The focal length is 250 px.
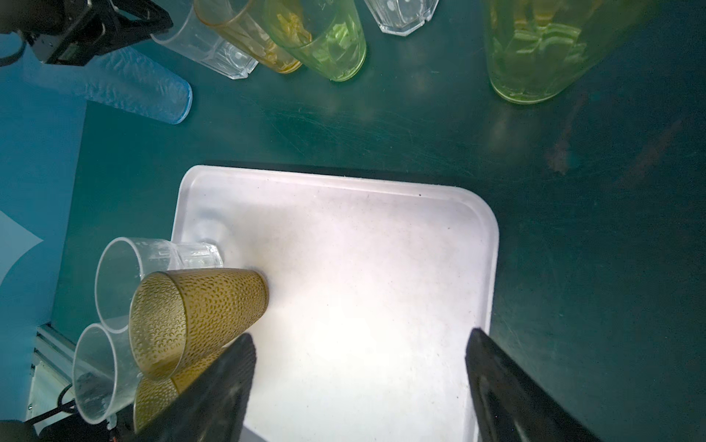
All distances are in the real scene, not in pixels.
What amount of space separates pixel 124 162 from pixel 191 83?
192mm

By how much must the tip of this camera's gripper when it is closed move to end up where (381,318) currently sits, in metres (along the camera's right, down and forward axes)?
(0.025, 0.046, 0.127)

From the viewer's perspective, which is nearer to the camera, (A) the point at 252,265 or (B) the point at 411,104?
(B) the point at 411,104

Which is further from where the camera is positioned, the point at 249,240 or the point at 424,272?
the point at 249,240

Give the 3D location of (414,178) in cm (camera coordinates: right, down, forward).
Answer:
(5.4, -2.1, 22.4)

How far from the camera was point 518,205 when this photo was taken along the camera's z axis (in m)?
0.189

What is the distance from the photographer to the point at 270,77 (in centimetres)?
30.8

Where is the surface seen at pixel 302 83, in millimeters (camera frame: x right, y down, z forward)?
(-60, -129, 287)

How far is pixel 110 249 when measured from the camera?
9.91 inches

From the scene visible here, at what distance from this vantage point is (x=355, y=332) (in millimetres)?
229

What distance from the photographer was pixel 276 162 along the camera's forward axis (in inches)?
11.43

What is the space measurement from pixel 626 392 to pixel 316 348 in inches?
8.93

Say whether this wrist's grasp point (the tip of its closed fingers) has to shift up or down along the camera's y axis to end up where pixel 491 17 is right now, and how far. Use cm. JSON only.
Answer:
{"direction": "up", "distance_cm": 14.3}

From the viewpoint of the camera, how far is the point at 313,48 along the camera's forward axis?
214 millimetres

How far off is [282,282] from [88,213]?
0.472m

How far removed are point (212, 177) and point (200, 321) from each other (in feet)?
0.635

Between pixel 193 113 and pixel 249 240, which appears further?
pixel 193 113

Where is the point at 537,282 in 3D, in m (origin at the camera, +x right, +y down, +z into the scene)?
(0.133, 0.054, 0.180)

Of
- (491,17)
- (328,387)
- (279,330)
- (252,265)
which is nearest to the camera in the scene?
(491,17)

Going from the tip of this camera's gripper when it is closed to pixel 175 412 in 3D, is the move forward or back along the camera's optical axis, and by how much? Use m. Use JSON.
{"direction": "back", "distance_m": 0.035}

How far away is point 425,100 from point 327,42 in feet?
0.320

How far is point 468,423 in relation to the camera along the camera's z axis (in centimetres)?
18.7

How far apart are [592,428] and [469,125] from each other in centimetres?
21.1

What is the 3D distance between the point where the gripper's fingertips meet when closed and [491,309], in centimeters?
13.4

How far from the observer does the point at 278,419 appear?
0.254 metres

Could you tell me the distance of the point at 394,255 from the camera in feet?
0.726

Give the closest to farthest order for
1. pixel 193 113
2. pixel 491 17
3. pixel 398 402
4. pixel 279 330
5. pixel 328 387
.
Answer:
pixel 491 17 < pixel 398 402 < pixel 328 387 < pixel 279 330 < pixel 193 113
